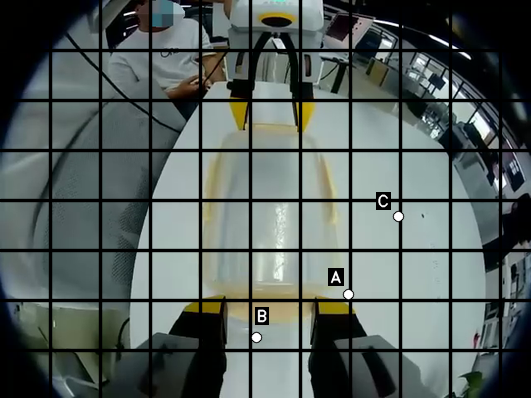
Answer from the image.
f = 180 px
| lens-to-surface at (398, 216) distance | 12 in |
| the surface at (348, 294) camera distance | 9 in |
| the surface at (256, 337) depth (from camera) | 7 in |
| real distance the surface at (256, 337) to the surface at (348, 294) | 6 in |
